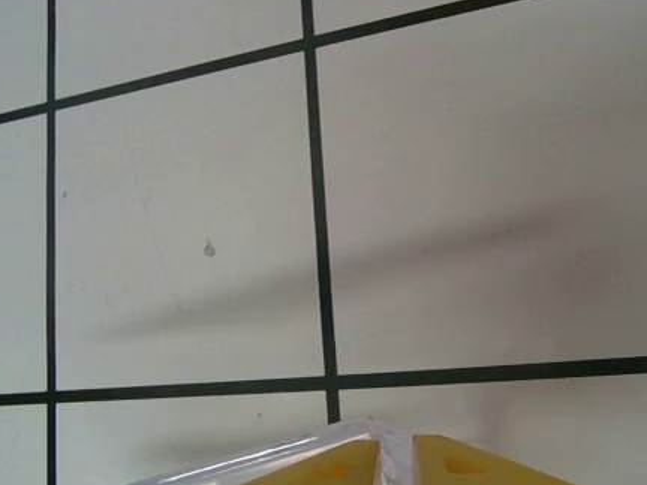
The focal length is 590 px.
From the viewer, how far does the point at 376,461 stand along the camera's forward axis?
81 millimetres

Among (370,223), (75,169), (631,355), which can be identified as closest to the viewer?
(631,355)

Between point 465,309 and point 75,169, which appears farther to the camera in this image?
point 75,169

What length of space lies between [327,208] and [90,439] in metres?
0.106

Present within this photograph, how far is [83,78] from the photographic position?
214mm

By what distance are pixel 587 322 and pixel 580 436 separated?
28 millimetres

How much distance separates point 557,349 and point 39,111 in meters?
0.191

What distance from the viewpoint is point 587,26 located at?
147 millimetres

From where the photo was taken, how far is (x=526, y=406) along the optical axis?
0.142 metres

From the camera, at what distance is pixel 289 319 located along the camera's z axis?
0.560 ft

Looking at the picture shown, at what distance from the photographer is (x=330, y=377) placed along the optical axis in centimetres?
16.4

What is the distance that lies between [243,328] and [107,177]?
73 millimetres

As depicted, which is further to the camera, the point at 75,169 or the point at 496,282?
the point at 75,169

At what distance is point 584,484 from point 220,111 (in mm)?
147

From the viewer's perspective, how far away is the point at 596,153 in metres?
0.143

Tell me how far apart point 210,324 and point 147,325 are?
23 mm

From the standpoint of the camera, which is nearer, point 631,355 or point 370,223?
point 631,355

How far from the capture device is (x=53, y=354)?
0.204 m

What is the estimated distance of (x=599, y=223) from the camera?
0.140 metres

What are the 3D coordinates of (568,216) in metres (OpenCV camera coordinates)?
(0.062, -0.007, 0.144)

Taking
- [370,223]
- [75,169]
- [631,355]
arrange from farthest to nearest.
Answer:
[75,169] → [370,223] → [631,355]

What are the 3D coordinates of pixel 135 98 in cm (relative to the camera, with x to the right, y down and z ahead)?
(-6.2, -4.8, 20.3)

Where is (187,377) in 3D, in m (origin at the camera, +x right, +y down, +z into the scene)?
(-0.040, 0.041, 0.182)
